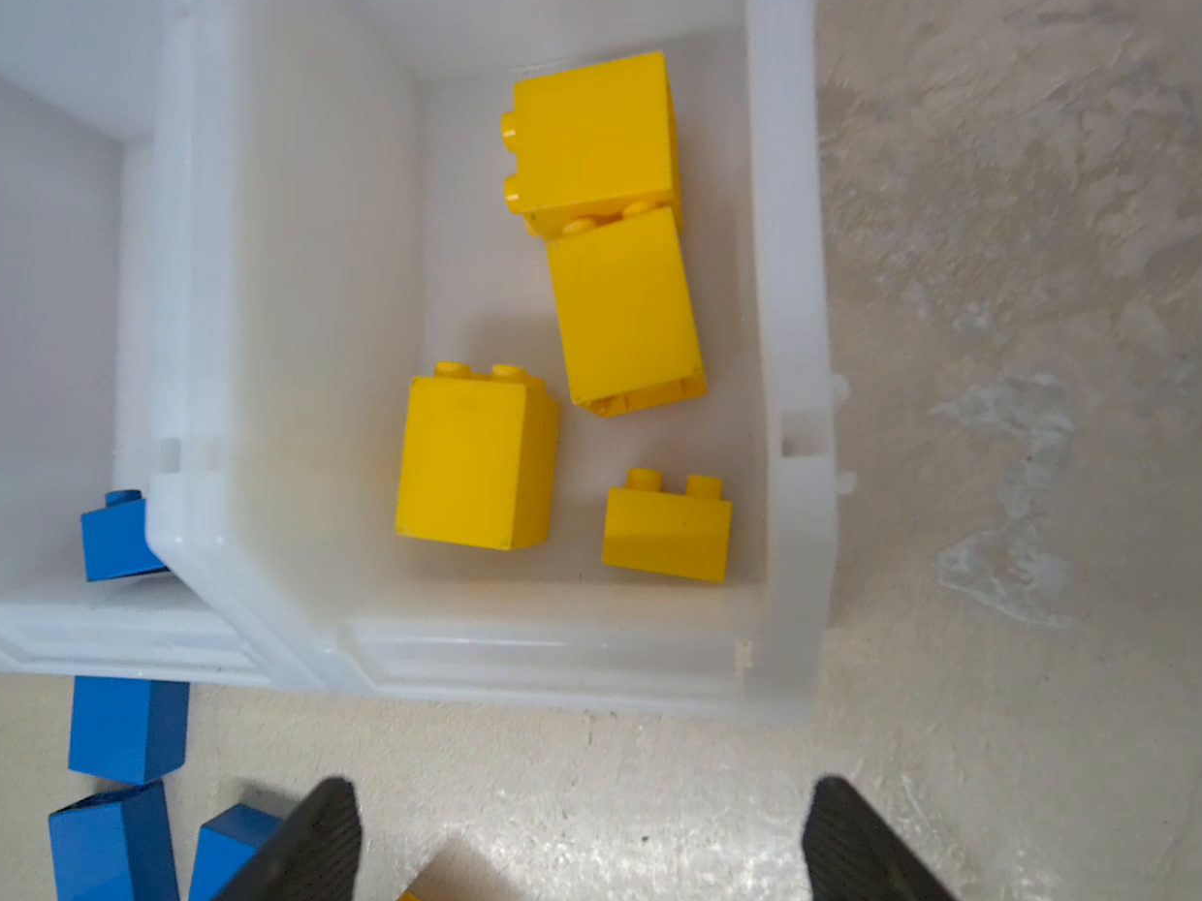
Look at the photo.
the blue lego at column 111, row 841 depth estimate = 0.21 meters
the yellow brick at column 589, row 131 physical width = 0.04 meters
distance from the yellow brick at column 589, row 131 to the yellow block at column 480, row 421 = 0.07 meters
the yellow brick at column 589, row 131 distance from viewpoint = 0.16 meters
